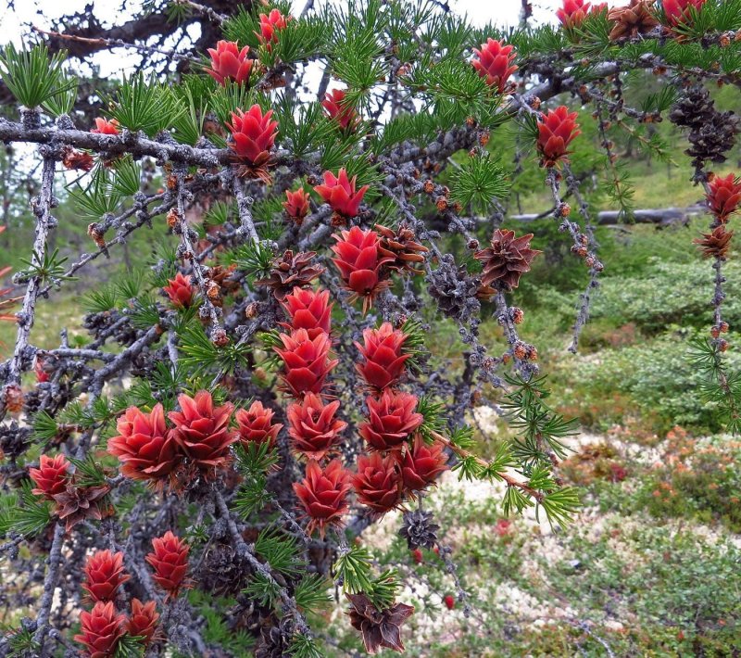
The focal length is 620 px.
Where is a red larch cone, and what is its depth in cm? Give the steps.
Location: (323, 494)
Edges: (320, 535), (332, 460)
Size in pixels = sqrt((332 - 320)^2 + (535 - 460)^2) = 76 px
Physical size: about 2.2 cm
Depth = focal length * physical size / size in pixels = 620 * 2.2 / 76 = 17.9 cm
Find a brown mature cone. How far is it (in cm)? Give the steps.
Location: (291, 272)
Edges: (257, 284), (316, 254)
Size in pixels = sqrt((316 - 257)^2 + (284 - 254)^2) = 66 px
Physical size: about 2.2 cm
Depth = focal length * physical size / size in pixels = 620 * 2.2 / 66 = 20.7 cm
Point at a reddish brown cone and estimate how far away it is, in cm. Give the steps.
Location: (145, 446)
Edges: (129, 407), (162, 485)
Size in pixels = sqrt((162 - 129)^2 + (485 - 407)^2) = 85 px
Physical size: about 2.4 cm
Depth = focal length * physical size / size in pixels = 620 * 2.4 / 85 = 17.5 cm
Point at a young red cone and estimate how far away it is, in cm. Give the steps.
Location: (360, 262)
Edges: (352, 227), (371, 304)
Size in pixels = sqrt((371 - 352)^2 + (304 - 227)^2) = 79 px
Physical size: about 2.6 cm
Depth = focal length * physical size / size in pixels = 620 * 2.6 / 79 = 20.4 cm
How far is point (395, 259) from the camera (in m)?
0.206
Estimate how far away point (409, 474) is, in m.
0.177
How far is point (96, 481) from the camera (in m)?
0.217
